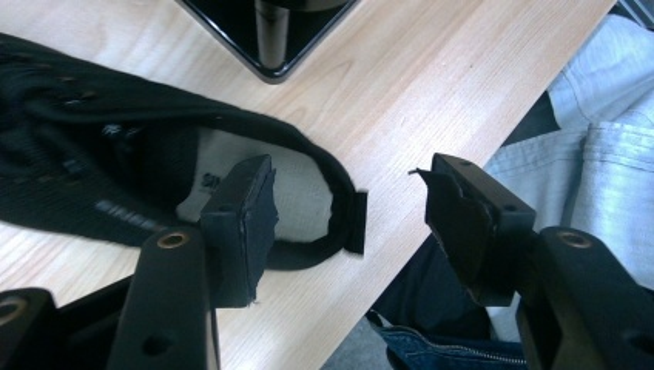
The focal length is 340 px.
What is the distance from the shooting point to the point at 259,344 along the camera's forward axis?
0.220m

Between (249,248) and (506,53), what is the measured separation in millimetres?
264

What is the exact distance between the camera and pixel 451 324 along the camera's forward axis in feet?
1.078

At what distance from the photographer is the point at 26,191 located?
180 mm

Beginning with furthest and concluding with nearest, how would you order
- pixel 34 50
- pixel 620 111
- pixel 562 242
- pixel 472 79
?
1. pixel 620 111
2. pixel 472 79
3. pixel 34 50
4. pixel 562 242

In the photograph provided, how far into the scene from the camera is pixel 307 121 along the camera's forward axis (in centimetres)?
23.0

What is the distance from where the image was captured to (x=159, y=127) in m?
0.201

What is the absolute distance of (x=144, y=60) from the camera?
21.5cm

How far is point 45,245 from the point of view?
0.202 meters

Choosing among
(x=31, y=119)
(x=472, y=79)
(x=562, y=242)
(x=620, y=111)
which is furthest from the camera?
(x=620, y=111)

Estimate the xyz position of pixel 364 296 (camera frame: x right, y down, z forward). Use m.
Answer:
(0.026, 0.077, 0.233)

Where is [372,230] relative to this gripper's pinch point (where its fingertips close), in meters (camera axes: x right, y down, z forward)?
(0.022, 0.024, 0.121)

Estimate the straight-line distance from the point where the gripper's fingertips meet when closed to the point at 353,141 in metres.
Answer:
0.128

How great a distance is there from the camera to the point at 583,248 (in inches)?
2.70

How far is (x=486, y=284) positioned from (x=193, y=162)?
18.2cm

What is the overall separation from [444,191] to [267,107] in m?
0.157

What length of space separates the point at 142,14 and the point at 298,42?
10.2 centimetres

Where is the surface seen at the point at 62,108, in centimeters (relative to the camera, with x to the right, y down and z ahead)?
(-14.1, -4.1, 17.6)

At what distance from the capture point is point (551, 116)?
34.3 cm

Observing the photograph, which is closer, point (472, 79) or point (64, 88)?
point (64, 88)

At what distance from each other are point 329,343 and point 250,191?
17.6cm

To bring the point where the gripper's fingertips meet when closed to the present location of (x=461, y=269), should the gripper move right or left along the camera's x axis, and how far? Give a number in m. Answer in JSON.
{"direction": "right", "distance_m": 0.027}

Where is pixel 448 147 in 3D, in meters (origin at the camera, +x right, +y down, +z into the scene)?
(0.089, -0.028, 0.247)

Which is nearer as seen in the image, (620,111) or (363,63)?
(363,63)

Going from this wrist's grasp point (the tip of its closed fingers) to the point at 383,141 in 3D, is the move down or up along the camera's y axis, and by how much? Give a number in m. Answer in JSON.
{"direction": "up", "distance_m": 0.039}

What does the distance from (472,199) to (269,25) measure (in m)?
0.130

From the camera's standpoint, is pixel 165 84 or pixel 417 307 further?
pixel 417 307
